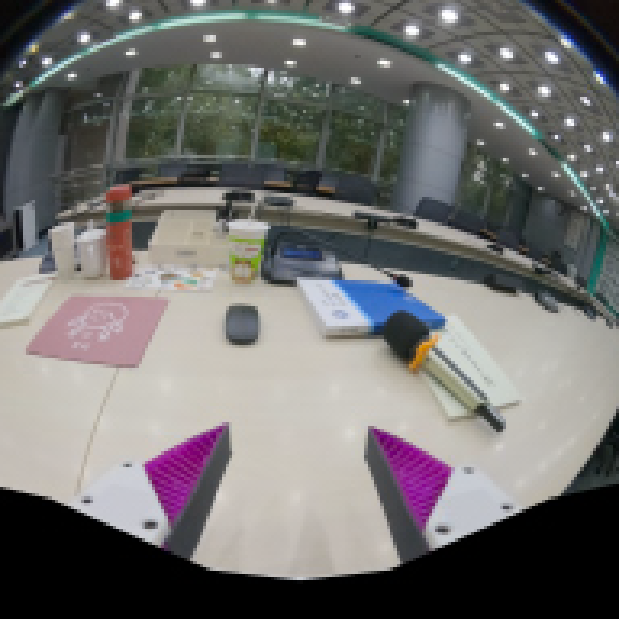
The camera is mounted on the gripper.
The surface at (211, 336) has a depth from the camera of 0.44 m.
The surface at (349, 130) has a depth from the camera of 4.75 m.
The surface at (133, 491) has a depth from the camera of 0.07 m.
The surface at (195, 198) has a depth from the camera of 1.68 m.
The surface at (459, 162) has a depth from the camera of 3.42 m.
